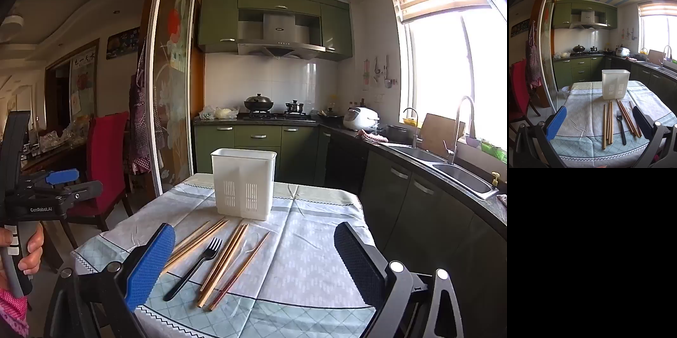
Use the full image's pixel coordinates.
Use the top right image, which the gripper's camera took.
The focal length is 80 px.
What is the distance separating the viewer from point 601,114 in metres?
0.342

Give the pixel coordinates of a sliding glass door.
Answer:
[547,58]

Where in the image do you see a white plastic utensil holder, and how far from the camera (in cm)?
(615, 84), 39.6 cm

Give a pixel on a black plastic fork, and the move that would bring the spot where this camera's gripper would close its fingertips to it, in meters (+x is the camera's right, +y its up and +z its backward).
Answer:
(621, 126), offset (0.099, -0.133, -0.142)

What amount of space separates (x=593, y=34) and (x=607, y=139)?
97.75 inches

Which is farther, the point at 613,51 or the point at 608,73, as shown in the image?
the point at 613,51

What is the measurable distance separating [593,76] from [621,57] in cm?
86.8

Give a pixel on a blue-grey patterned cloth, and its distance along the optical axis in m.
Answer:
(580, 103), 0.415 m

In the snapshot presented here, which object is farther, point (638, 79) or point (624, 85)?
point (638, 79)

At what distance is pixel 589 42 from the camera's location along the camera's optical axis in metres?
2.131

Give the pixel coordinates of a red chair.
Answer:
[519, 90]

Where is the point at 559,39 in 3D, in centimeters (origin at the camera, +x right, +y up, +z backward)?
(-94.9, 119.5, -179.0)

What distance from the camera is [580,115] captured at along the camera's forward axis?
33.6cm

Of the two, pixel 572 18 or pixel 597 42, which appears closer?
pixel 572 18

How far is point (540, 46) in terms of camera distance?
728 mm

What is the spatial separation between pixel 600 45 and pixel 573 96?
87.82 inches

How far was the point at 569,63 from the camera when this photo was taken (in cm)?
167.0

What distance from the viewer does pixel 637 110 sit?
0.084 metres

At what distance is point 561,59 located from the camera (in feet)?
5.138

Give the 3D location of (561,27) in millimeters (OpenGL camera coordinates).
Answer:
(-867, 1478, -1596)

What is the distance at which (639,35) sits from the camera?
1345 mm

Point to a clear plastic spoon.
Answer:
[629, 107]

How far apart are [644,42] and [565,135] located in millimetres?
2067
